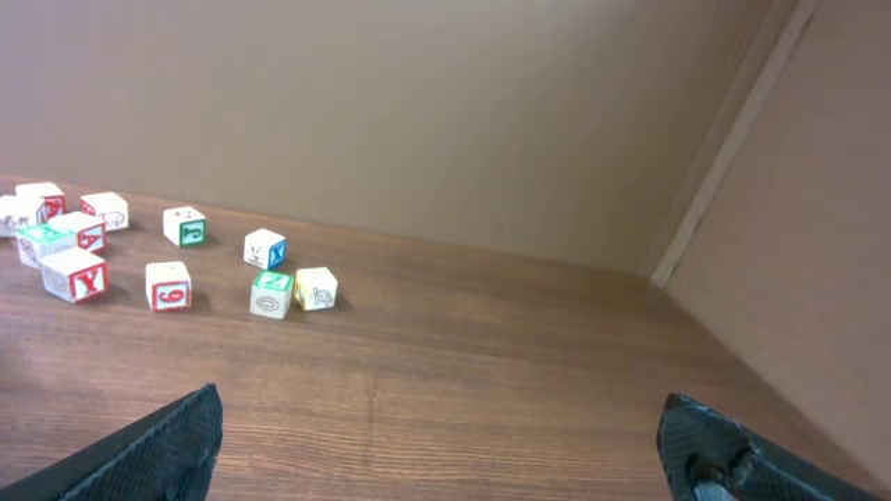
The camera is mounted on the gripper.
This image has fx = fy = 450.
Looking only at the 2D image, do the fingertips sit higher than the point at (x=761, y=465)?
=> Yes.
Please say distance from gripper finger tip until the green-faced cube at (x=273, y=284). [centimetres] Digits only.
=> 34.3
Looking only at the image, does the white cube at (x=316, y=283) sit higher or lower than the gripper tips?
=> Higher.
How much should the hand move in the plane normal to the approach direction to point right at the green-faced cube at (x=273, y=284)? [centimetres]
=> left: 15.2; down: 12.5
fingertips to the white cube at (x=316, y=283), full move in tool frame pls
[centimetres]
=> left: 12.0; down: 13.6; forward: 30.3
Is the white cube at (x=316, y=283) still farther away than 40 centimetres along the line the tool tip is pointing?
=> No.
